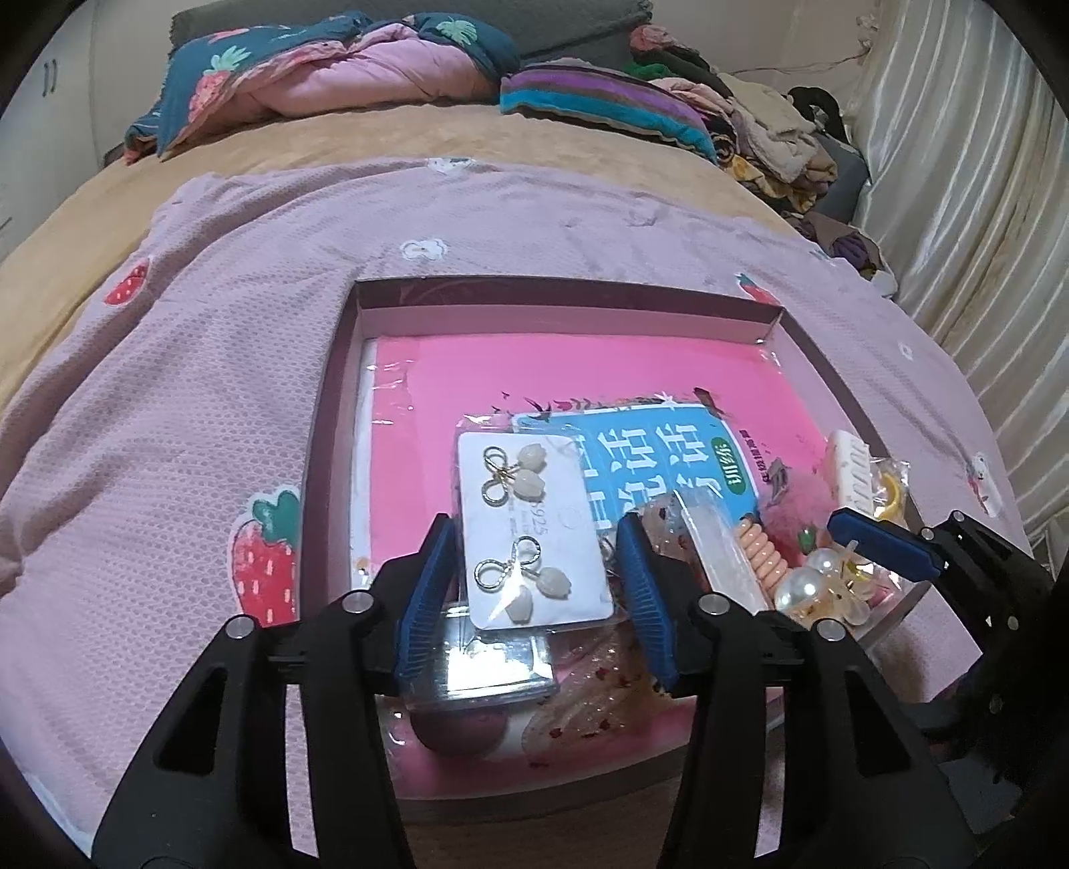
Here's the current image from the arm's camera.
How far apart are the earring card at [535, 529] and the shallow box at [769, 315] in real space, point to point? No need to be exact. My estimate is 265mm.
I'm wondering whether the earring card is less wide than 80mm. Return a boolean. True
Is it the shallow box or the earring card that's farther from the camera? The shallow box lies farther out.
